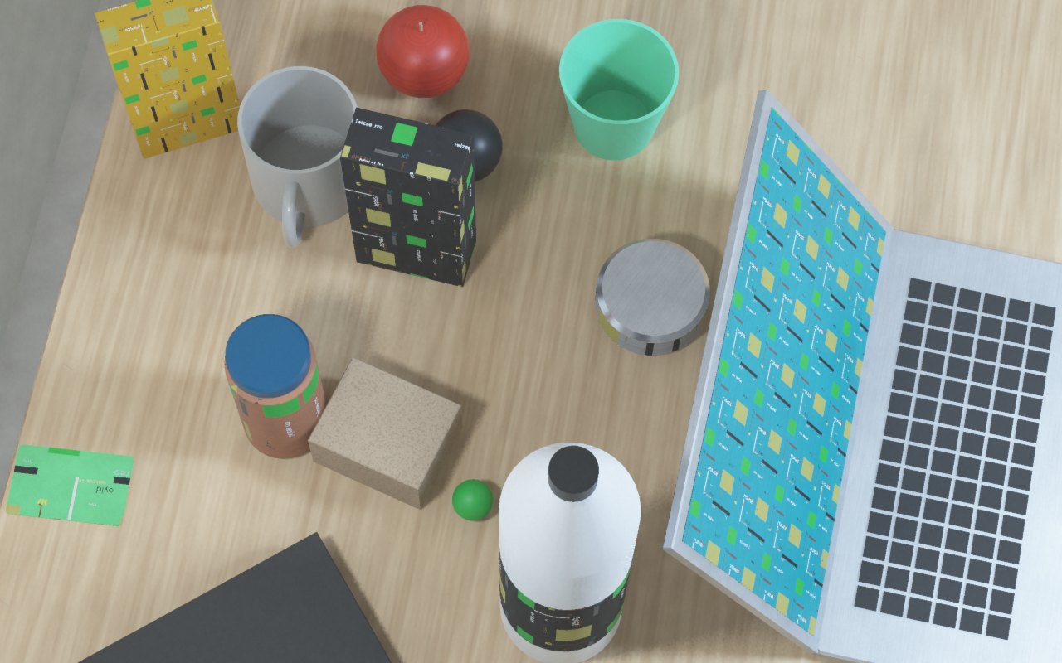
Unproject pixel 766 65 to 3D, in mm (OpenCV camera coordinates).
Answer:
(188, -212, 1731)

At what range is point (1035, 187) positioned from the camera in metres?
1.693

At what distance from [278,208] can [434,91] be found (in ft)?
0.500

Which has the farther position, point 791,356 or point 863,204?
point 863,204

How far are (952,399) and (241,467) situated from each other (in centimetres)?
52.9

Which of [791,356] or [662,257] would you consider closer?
[791,356]

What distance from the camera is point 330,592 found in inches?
60.24

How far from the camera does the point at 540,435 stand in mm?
1612

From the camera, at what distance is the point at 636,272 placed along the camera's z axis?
1624 mm

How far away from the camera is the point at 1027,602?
155.6cm

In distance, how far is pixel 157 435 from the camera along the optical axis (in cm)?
160.8

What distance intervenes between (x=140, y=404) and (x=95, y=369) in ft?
0.149

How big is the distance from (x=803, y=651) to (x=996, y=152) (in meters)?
0.434

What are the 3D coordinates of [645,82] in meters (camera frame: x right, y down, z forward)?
(0.090, -0.194, 1.690)

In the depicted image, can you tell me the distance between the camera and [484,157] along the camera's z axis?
64.86 inches

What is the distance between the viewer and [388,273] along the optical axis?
5.445 feet
